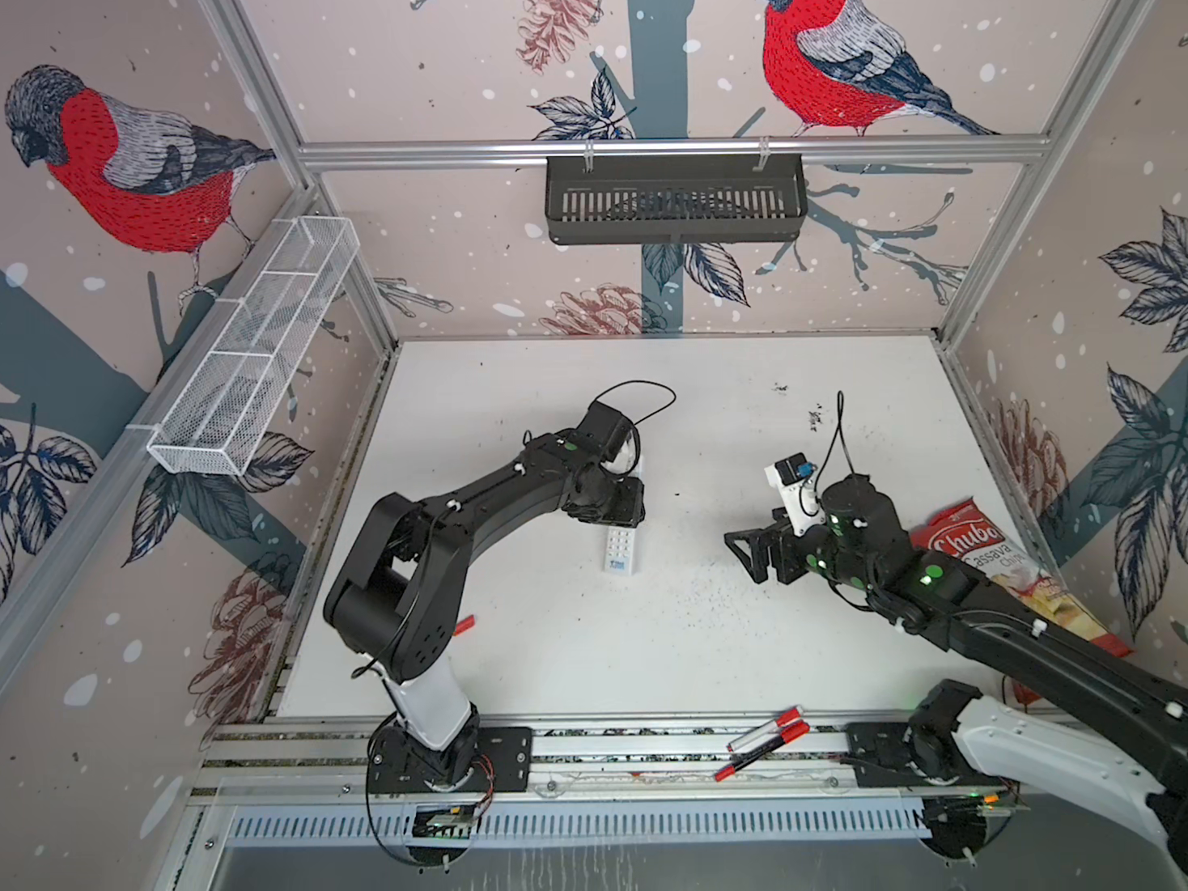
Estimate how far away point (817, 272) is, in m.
1.185
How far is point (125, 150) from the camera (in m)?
0.673
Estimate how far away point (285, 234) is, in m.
0.901
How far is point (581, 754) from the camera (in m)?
0.768
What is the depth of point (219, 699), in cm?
79.5
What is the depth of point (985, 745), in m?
0.602
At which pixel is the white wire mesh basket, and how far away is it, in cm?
(220, 413), 73.2 cm
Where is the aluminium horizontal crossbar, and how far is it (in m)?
(753, 151), 0.944 m
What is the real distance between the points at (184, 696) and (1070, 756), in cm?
98.9
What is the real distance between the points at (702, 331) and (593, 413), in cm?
58.5
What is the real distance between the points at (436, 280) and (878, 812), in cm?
112.5
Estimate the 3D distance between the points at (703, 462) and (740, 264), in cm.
40.7
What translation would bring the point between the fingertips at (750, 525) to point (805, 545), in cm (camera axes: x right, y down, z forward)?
4.4, -0.2, -10.8
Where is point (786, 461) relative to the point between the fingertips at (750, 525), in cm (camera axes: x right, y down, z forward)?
2.4, -10.0, -9.9
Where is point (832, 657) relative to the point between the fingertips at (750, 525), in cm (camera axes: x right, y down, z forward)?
12.1, 19.3, 2.7
